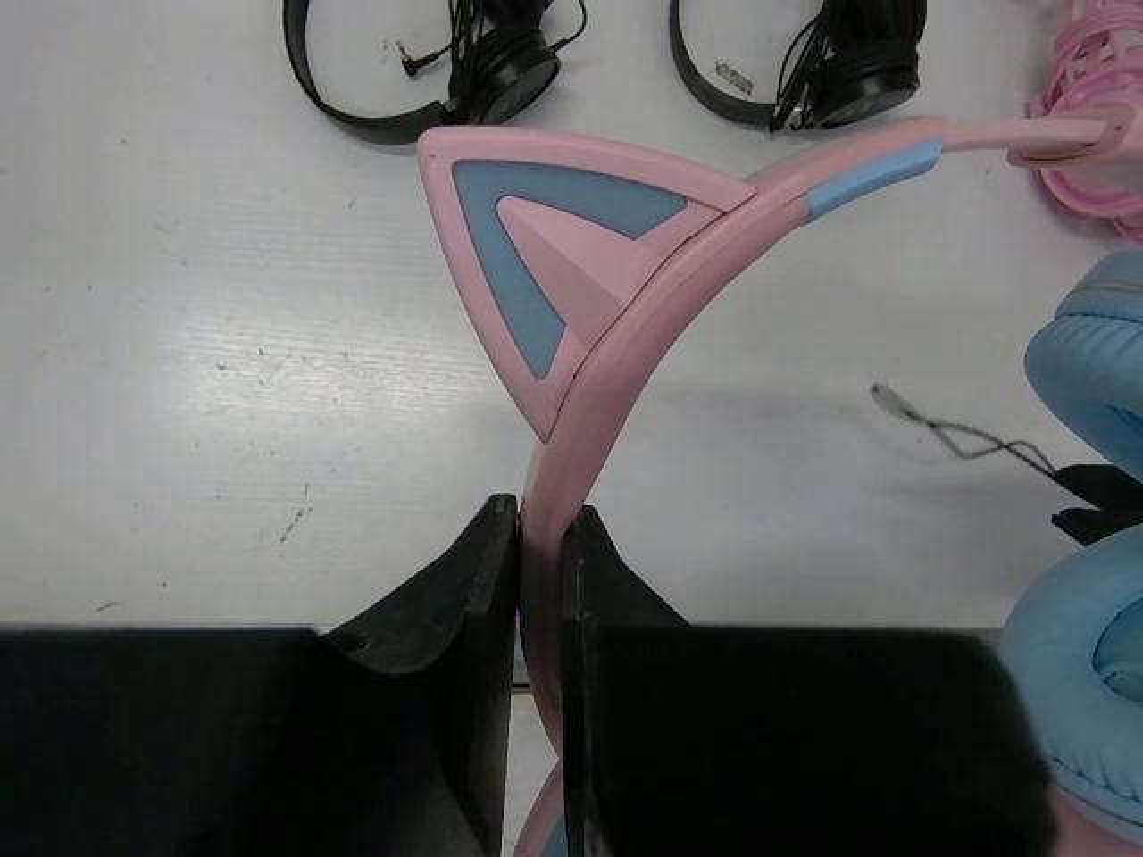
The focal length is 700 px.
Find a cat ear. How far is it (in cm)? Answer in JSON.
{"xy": [558, 224], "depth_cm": 11.8}
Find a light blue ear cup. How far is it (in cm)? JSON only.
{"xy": [1074, 634], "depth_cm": 16.9}
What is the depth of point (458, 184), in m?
0.117
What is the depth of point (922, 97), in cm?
50.7
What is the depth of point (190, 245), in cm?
43.2
